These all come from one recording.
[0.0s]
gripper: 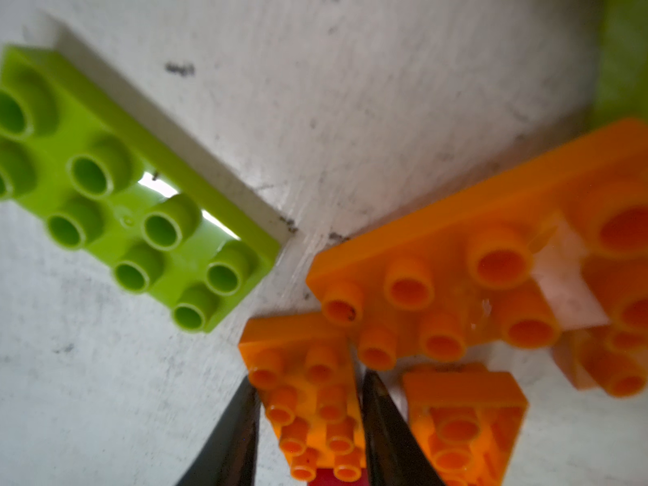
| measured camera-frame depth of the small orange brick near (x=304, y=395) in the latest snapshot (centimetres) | 8.7 |
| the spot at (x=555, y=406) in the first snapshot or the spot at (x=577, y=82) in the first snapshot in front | spot at (x=577, y=82) in the first snapshot |
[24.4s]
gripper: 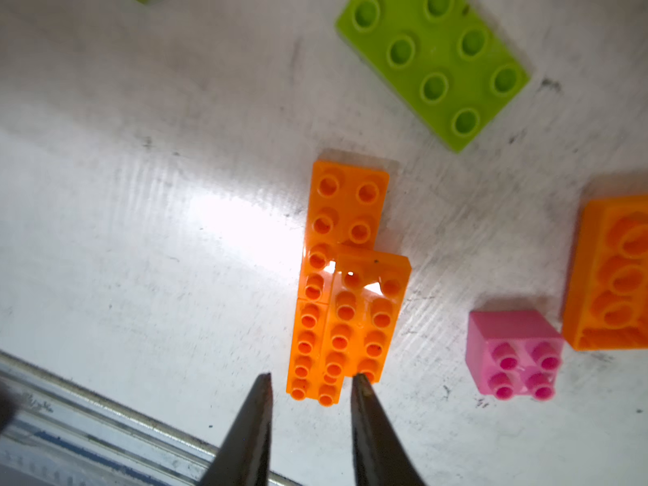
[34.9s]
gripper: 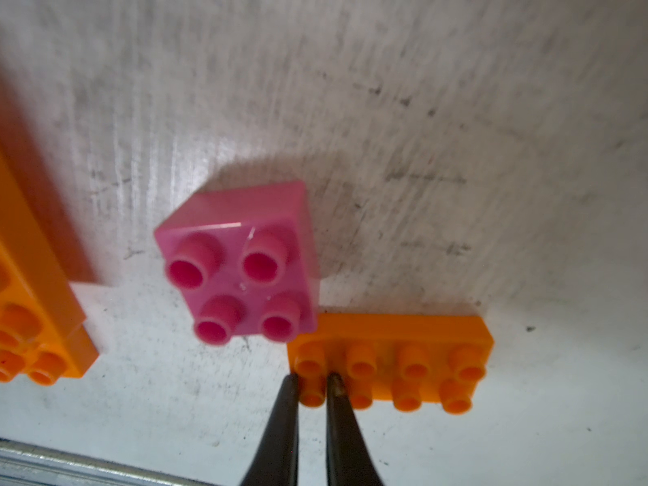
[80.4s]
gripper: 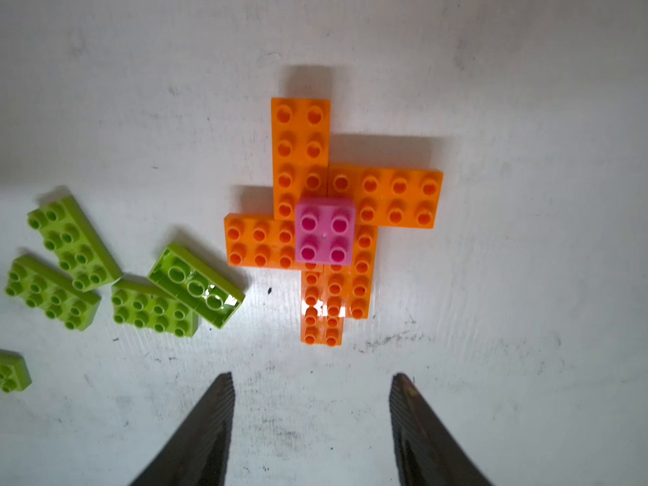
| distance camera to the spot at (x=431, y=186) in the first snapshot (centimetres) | 6.8 |
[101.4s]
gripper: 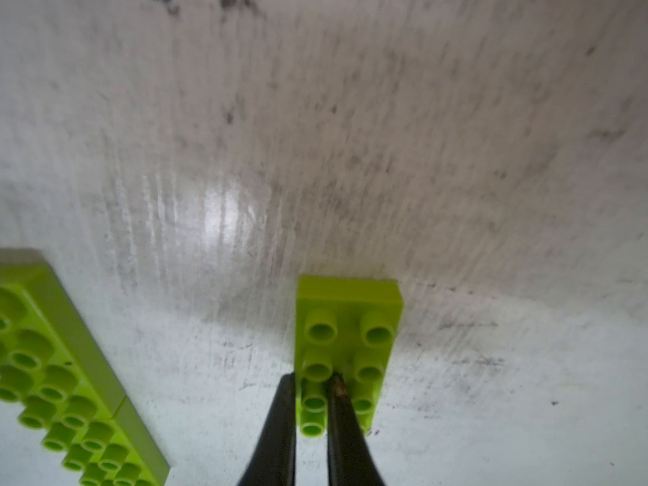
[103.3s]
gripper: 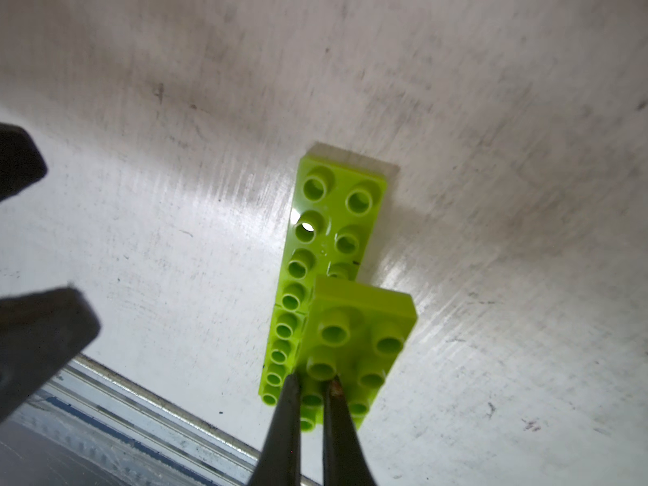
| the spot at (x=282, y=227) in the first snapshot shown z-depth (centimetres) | 7.3 |
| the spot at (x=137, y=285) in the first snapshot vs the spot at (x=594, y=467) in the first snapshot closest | spot at (x=137, y=285) in the first snapshot |
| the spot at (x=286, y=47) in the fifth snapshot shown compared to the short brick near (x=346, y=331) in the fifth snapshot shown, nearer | spot at (x=286, y=47) in the fifth snapshot shown |
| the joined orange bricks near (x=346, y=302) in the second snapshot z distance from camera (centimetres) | 12.0 |
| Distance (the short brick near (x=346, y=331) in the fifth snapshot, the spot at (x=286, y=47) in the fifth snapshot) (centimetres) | 7.3 |
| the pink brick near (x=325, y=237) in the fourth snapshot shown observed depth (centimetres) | 14.8 |
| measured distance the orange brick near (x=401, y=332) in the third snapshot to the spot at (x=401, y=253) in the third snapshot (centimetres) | 2.5 |
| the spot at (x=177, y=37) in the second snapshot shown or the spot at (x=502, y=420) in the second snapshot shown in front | spot at (x=177, y=37) in the second snapshot shown |
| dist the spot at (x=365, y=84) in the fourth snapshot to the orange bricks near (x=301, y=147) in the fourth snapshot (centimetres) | 5.2 |
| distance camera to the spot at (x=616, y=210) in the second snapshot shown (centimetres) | 11.1 |
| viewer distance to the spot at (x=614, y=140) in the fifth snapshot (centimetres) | 7.4 |
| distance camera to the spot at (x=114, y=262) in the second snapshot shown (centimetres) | 14.5 |
